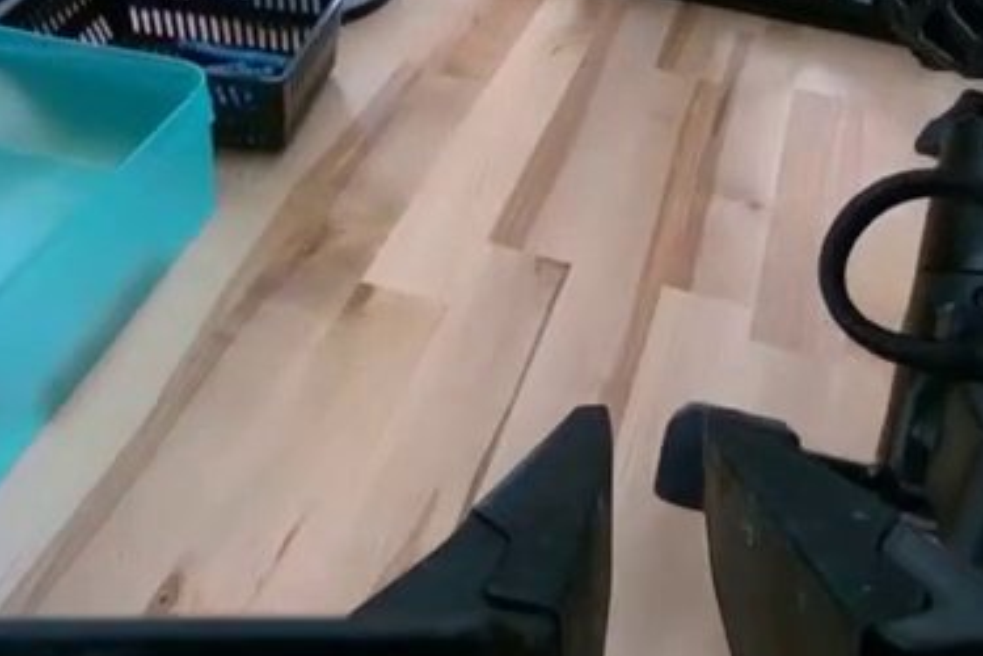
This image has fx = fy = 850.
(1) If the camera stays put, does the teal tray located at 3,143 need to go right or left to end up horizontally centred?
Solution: right
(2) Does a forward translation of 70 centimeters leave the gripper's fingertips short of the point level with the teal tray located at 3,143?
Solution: No
